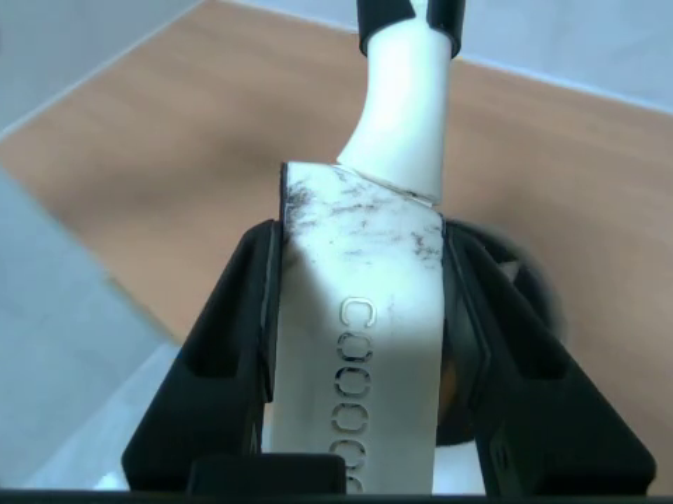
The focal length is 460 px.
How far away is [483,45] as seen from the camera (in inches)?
28.14

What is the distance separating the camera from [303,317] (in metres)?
0.118

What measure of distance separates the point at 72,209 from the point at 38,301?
48.0cm

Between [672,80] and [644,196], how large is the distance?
6.78 inches

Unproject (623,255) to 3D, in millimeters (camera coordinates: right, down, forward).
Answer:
(304, 4, 491)

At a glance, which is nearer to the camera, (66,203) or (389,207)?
(389,207)

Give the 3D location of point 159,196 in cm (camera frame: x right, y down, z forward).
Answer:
(-27.1, -8.5, 69.1)

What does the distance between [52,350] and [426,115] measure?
1289mm

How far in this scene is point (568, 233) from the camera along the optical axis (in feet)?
1.706

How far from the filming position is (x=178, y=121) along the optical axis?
808 mm

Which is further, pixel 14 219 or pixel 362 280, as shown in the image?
pixel 14 219

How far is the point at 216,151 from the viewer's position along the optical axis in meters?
0.732

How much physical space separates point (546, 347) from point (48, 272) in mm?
1194

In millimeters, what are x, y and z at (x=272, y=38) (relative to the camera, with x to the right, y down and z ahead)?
(-131, -435, 925)

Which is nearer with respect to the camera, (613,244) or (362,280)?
(362,280)

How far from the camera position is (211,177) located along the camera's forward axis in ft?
2.281

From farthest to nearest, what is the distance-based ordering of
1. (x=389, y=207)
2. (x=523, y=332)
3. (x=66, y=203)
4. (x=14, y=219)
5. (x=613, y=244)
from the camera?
(x=14, y=219) → (x=66, y=203) → (x=613, y=244) → (x=389, y=207) → (x=523, y=332)

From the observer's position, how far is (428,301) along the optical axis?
0.120 meters

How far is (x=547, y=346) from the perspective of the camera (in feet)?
0.293

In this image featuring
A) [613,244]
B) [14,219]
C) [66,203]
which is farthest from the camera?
[14,219]

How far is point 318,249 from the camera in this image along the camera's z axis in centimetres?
11.9

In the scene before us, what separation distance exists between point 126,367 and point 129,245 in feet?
2.769

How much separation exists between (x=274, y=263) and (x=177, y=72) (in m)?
0.944
